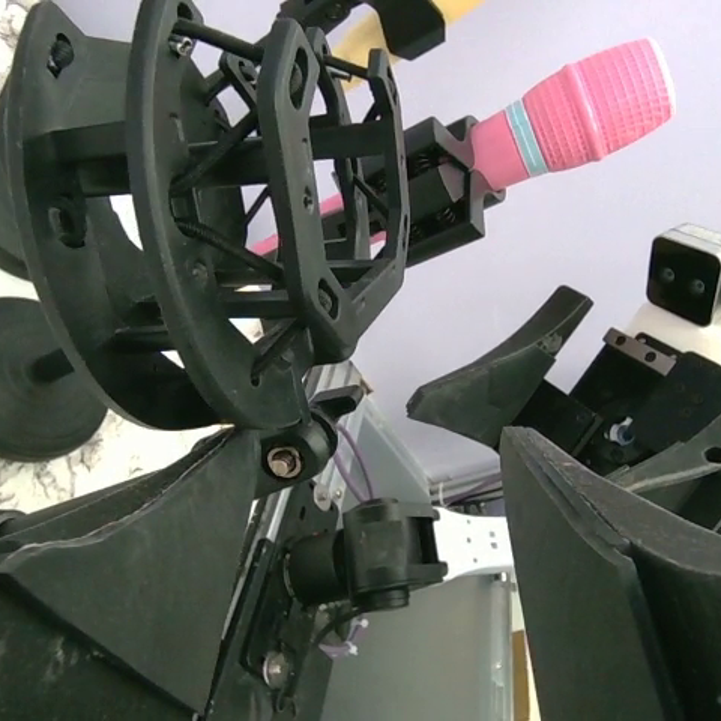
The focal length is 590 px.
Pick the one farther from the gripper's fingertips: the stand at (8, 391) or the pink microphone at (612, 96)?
stand
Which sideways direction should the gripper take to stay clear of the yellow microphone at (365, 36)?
right
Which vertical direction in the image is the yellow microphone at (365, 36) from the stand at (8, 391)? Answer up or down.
up
